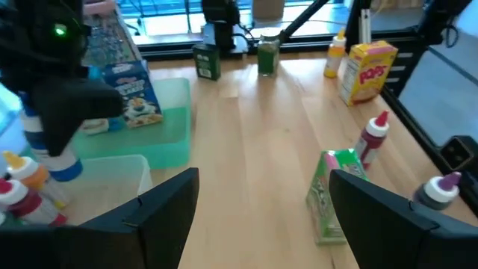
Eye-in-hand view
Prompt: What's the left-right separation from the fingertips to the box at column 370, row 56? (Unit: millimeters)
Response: right 233

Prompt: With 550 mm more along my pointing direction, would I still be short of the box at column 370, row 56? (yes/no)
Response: no

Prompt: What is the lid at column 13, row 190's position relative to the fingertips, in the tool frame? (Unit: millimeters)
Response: left 283 / down 103 / forward 150

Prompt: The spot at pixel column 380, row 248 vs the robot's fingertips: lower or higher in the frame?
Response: lower

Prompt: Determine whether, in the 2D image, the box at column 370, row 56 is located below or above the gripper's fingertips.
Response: above

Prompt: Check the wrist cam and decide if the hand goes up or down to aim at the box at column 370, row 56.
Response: up

